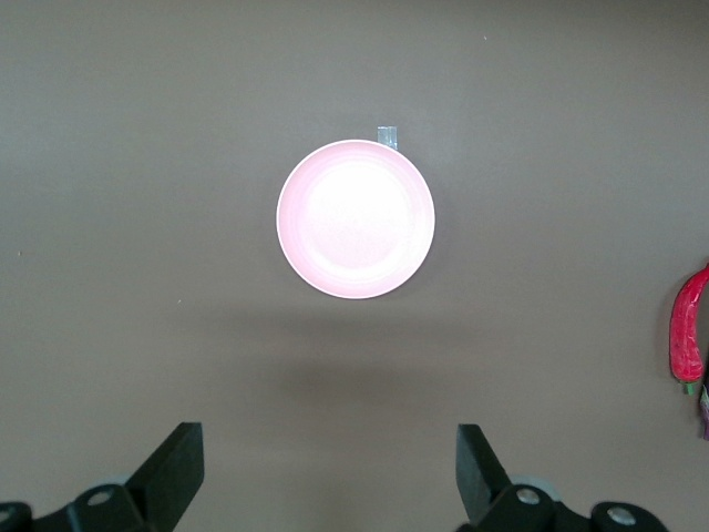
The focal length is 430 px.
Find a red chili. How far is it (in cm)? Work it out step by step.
Pixel: (685, 359)
Edges: (684, 382), (691, 277)
Size in pixels = √((691 − 684)² + (382 − 277)²) = 105 px
Actual size ≈ 14.0 cm
Distance = focal length × actual size / size in pixels = 430 × 14.0 / 105 = 57.3 cm
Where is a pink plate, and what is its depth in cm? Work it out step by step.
Pixel: (356, 218)
Edges: (355, 140), (355, 298)
Size in pixels = 298 − 140 = 158 px
Actual size ≈ 20.0 cm
Distance = focal length × actual size / size in pixels = 430 × 20.0 / 158 = 54.4 cm
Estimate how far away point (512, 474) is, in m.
0.60
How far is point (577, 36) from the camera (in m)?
0.53
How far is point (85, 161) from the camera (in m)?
0.56
